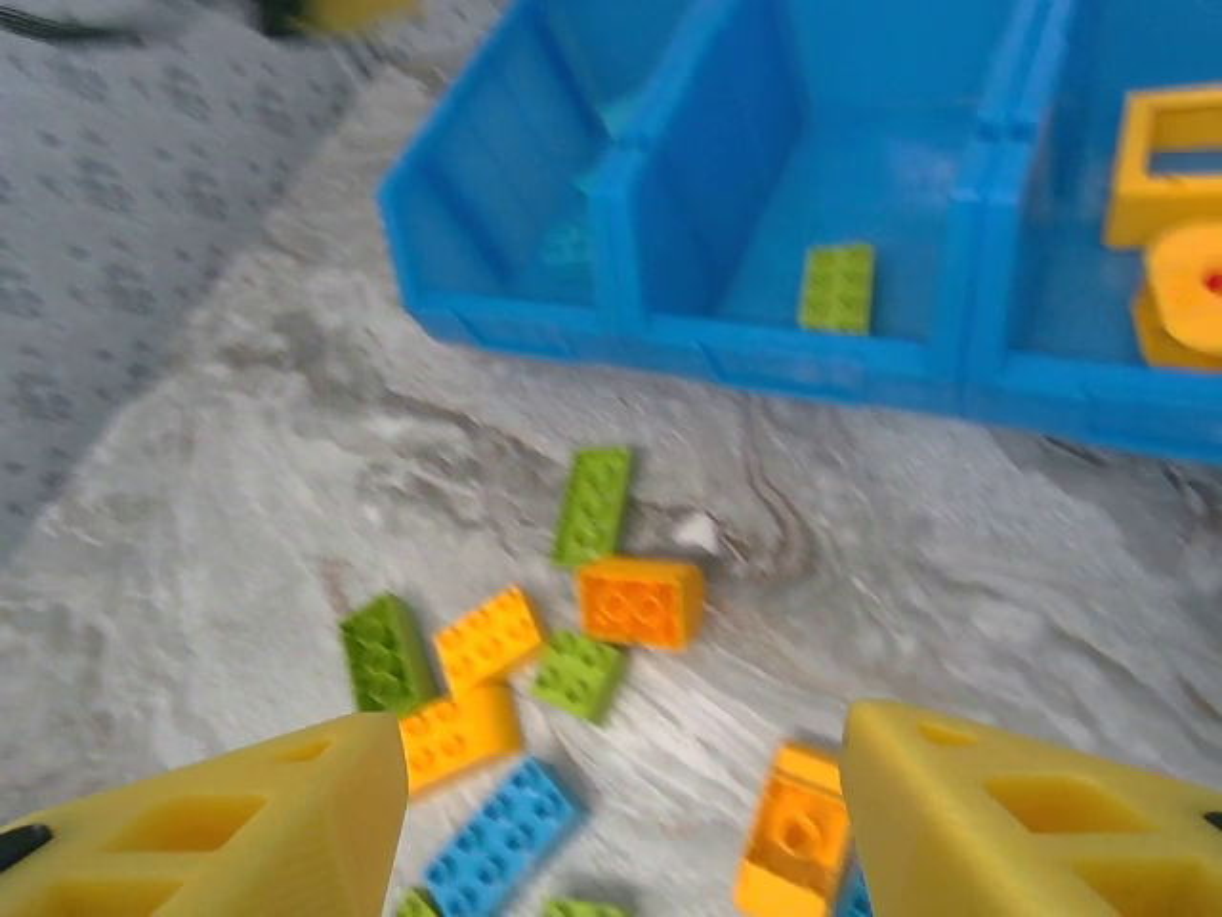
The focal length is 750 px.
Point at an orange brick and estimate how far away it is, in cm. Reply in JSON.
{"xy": [642, 600], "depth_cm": 31.5}
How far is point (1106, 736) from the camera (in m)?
0.25
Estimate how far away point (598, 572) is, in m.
0.32
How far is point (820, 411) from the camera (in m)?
0.36
